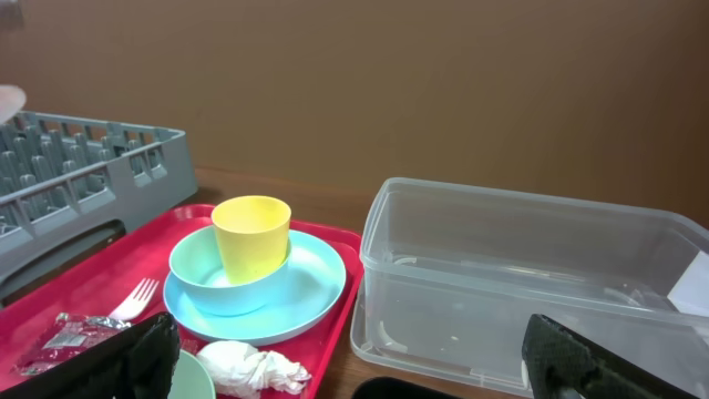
**Question:** If the camera rolled a half turn around its lens axis, which side of the image would the mint-green bowl at (191, 369) be on, left or right?
**Answer:** right

**Question:** Seen from the wrist camera, if the arm fetches the white plastic fork at (131, 306) and brings it back to the gripper's starting point, is the trip out a move to the left?
**Answer:** yes

**Question:** If the two vertical halves of the frame changed places, would the part of the white napkin at (247, 370) be found to the right of the centre line?
**Answer:** yes

